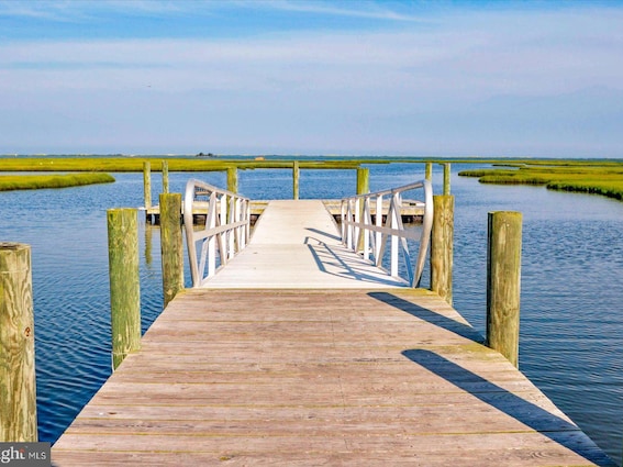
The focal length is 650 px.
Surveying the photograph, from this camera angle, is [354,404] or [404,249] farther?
[404,249]

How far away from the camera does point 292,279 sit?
8.22 metres

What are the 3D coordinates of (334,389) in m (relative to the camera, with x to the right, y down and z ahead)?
(0.15, 1.01, 4.22)

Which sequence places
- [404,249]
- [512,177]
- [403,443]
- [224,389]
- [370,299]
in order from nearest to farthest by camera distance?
[403,443] → [224,389] → [370,299] → [404,249] → [512,177]

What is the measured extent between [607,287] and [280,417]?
11.2 meters

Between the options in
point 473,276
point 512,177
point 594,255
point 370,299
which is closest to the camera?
point 370,299

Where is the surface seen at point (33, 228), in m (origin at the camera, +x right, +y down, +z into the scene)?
(-9.77, -0.19, 23.09)

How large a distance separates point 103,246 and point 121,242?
48.0 ft

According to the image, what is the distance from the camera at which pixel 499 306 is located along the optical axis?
4976mm

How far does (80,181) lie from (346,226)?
41461 millimetres

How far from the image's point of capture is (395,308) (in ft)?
21.1

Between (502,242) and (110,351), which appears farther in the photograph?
(110,351)

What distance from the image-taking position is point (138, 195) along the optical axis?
39.6 m

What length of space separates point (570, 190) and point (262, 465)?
4513 cm

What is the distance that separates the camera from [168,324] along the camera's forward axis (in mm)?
5749

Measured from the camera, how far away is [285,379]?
4408 millimetres

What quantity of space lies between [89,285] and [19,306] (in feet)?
36.0

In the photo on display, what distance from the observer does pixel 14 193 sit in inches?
1582

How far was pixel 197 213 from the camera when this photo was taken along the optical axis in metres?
21.1

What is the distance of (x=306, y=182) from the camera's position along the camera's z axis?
2248 inches

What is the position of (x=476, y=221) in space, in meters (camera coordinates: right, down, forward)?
(6.39, -0.47, 25.05)

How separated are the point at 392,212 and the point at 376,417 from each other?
472cm

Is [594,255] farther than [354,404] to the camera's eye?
Yes
